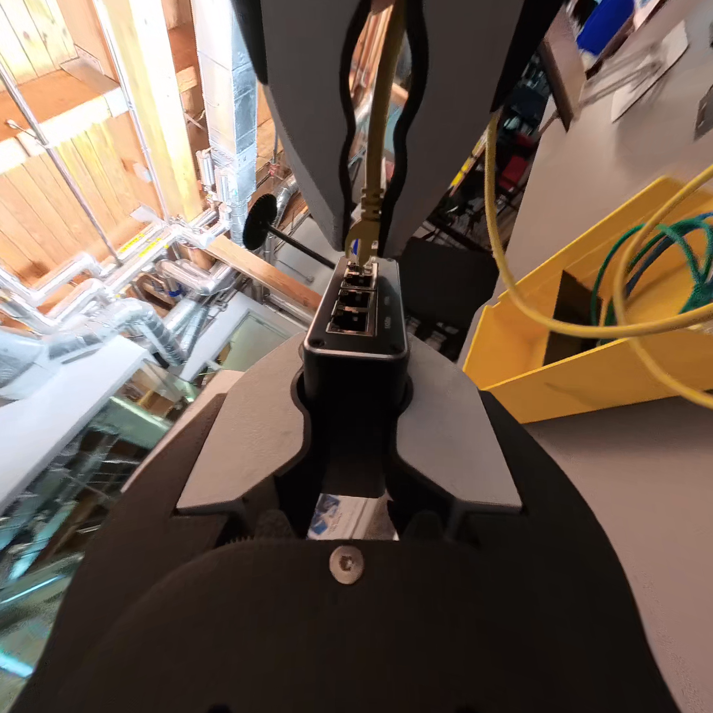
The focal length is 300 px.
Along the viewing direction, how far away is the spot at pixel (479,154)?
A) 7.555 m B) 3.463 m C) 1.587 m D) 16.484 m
B) 3.463 m
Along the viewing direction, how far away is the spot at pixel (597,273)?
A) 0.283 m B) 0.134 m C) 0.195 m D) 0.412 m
D) 0.412 m
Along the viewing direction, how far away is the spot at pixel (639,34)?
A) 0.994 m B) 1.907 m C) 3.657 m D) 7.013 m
A) 0.994 m
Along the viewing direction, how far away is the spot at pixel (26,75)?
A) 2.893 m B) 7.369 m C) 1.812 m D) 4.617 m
C) 1.812 m
